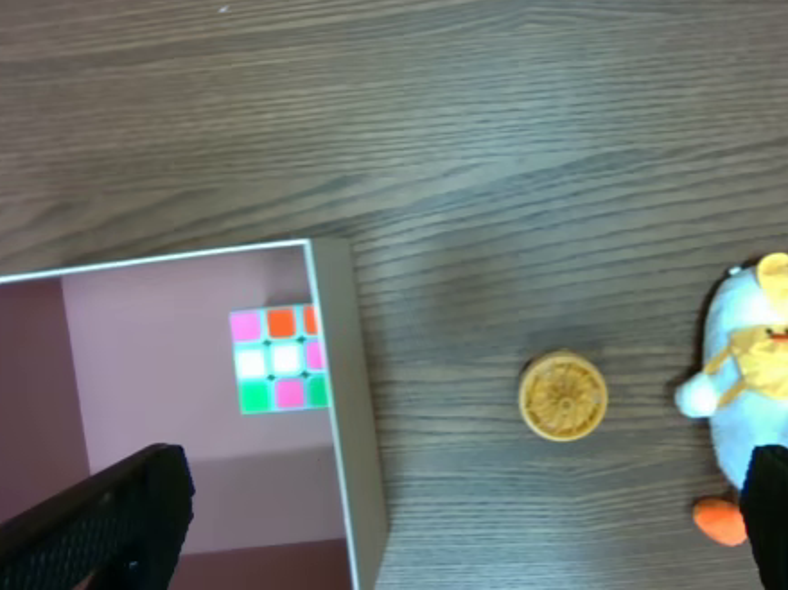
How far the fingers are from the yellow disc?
25 cm
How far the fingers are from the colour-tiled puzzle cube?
23 cm
